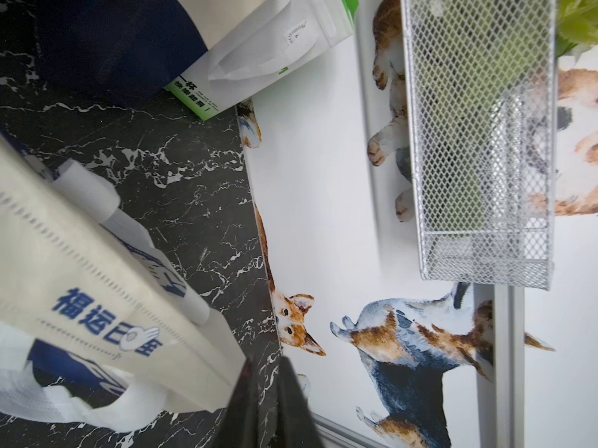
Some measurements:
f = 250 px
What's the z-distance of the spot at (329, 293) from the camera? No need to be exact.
Approx. 0.54 metres.
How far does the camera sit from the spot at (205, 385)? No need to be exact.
Approx. 0.13 metres.
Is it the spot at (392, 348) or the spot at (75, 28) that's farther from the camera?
The spot at (392, 348).
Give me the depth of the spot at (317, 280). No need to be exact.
Approx. 0.54 metres.
